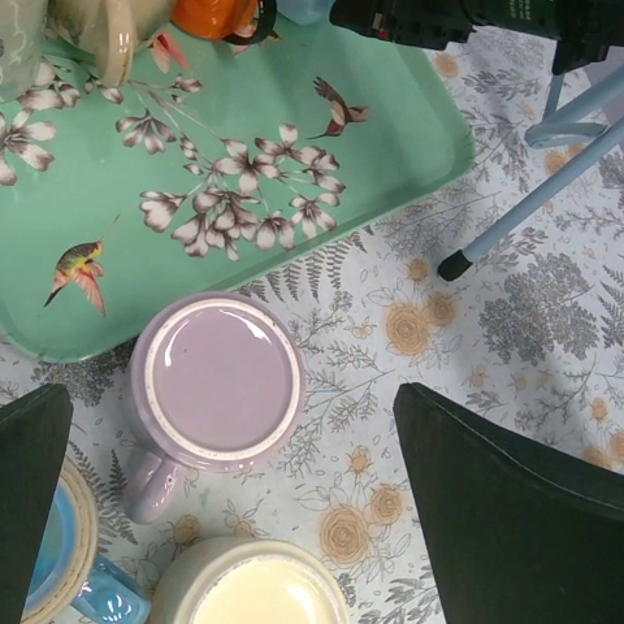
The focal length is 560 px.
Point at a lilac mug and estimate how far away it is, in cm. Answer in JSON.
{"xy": [216, 363], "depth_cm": 31.4}
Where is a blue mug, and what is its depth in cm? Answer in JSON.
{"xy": [74, 575], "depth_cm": 23.6}
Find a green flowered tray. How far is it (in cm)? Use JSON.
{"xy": [178, 155], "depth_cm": 42.9}
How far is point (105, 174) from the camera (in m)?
0.405
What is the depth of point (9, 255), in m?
0.368
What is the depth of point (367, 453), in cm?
42.4
